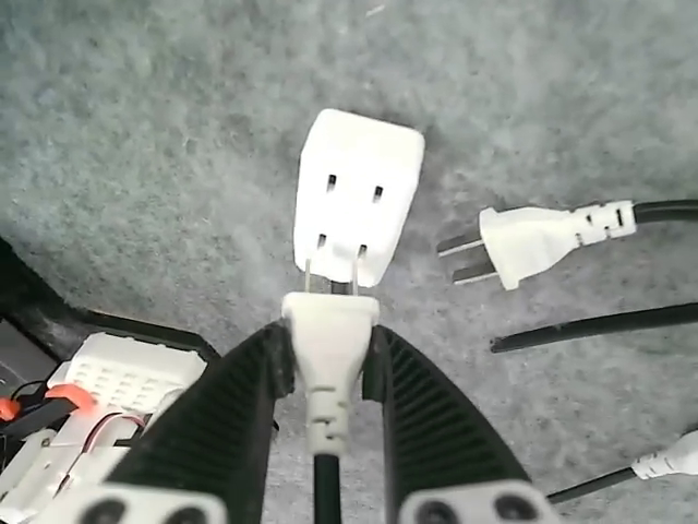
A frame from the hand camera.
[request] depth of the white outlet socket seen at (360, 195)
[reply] The camera is 135mm from the white outlet socket seen at (360, 195).
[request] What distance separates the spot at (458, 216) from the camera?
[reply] Its depth is about 156mm.
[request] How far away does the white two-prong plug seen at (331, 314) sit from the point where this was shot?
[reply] Somewhere near 132mm.
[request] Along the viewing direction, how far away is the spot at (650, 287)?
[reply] Somewhere near 160mm.
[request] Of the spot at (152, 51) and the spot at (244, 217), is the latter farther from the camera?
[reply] Yes.
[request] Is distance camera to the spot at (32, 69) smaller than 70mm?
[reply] No.
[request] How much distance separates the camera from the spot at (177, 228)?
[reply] I'd say 180mm.
